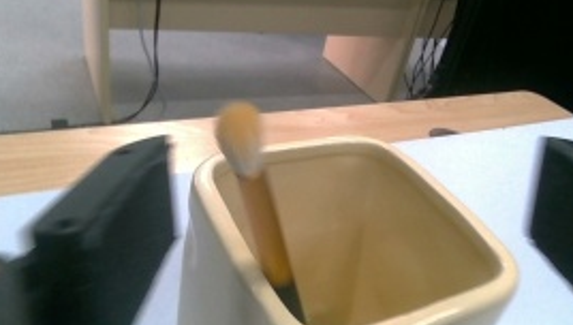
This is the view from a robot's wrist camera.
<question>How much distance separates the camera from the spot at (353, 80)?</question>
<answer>2.20 meters</answer>
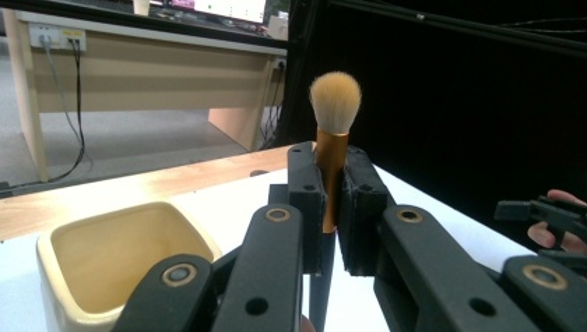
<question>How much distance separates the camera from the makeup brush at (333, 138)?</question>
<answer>0.09 meters</answer>
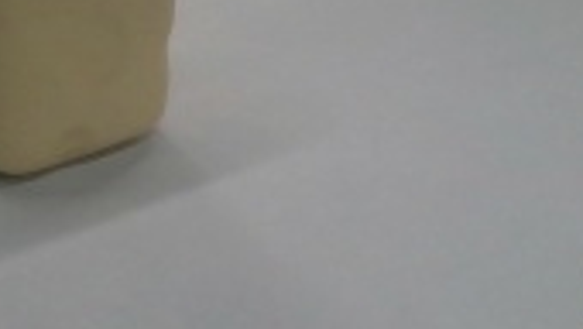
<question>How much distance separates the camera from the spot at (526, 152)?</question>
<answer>0.31 meters</answer>
